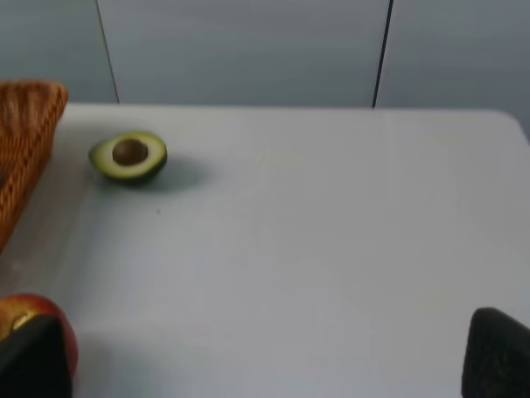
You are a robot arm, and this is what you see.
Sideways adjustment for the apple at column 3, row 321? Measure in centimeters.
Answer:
17.0 cm left
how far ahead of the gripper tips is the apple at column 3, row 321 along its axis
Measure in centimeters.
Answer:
21.9 cm
